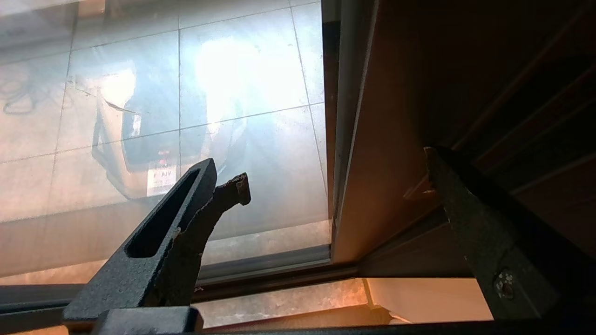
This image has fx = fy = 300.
1. Point <133, 141> is further than point <307, 321> by how much? Reply in plain English.
Depth difference is 1.1 ft.
2. Point <173, 108> is further than point <296, 230> by how much? Reply in plain English.
Depth difference is 0.7 ft.
3. Has point <166, 102> got more than 2 ft of space between it and the camera? True or false?
True
4. Length of the straight line joining point <307, 321> and point <251, 75>? Reply in plain English.
I get 3.8 ft.
5. Estimate depth: point <251, 75>. Reply in plain English.
Somewhere near 5.0 ft.
6. Quick one: depth of point <201, 16>? Reply in plain English.
Roughly 5.5 ft.
